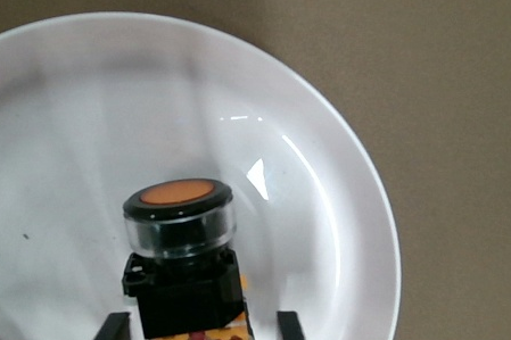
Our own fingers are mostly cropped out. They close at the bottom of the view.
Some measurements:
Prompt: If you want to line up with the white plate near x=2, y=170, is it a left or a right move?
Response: I'd say left.

